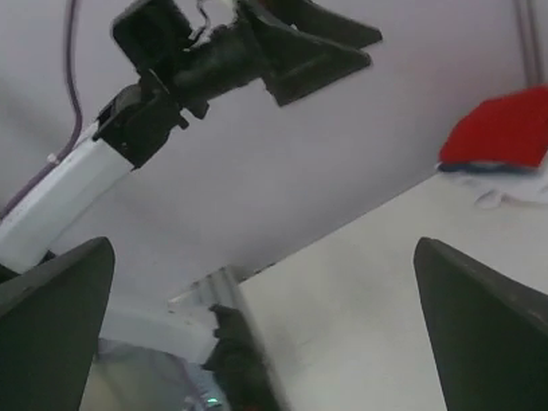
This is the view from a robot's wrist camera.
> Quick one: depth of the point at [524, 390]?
about 89 millimetres
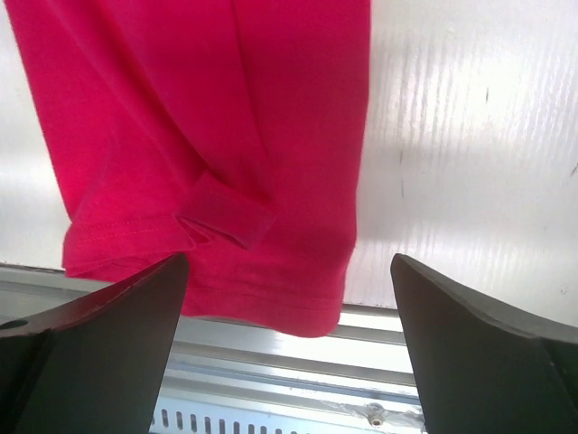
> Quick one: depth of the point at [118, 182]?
about 198 millimetres
